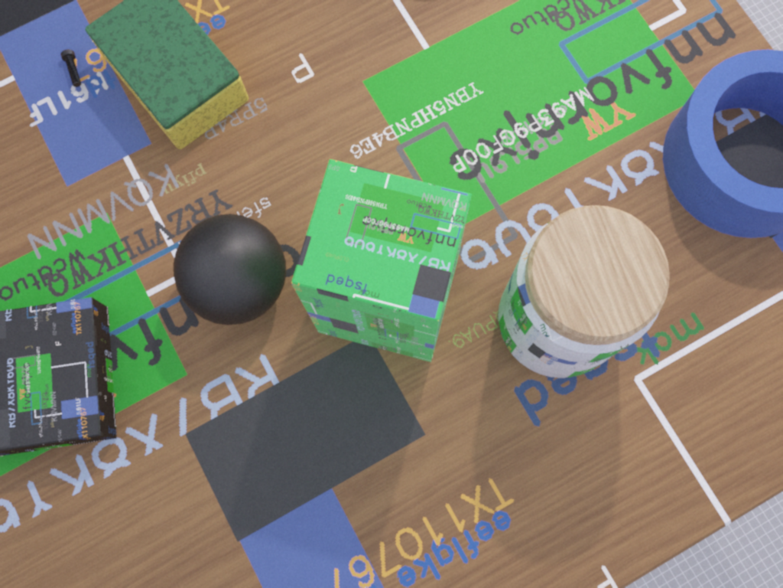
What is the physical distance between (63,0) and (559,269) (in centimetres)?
87.9

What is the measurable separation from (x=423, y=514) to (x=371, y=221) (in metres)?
0.19

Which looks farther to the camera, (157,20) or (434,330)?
(157,20)

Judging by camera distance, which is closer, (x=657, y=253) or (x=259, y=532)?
(x=657, y=253)

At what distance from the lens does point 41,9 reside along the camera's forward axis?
40.09 inches

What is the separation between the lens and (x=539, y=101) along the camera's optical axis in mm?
543

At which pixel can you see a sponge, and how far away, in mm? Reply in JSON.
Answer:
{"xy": [169, 66], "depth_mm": 513}

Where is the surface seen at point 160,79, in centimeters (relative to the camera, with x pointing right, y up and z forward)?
(-14.7, 13.6, 51.1)

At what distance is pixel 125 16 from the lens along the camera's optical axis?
52.3 centimetres

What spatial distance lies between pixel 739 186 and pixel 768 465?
16.8 cm

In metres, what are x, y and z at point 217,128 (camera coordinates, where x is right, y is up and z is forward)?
(-0.117, 0.112, 0.543)

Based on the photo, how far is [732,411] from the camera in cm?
49.1

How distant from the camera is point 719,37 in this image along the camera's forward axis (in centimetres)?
55.2

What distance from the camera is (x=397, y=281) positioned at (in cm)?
38.6

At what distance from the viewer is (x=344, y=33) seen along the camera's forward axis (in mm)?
558

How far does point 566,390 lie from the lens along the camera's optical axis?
0.50 meters

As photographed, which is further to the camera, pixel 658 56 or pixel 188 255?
pixel 658 56

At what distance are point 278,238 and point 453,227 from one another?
0.550 feet

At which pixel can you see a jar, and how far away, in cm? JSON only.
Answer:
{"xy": [583, 291], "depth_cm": 39.3}
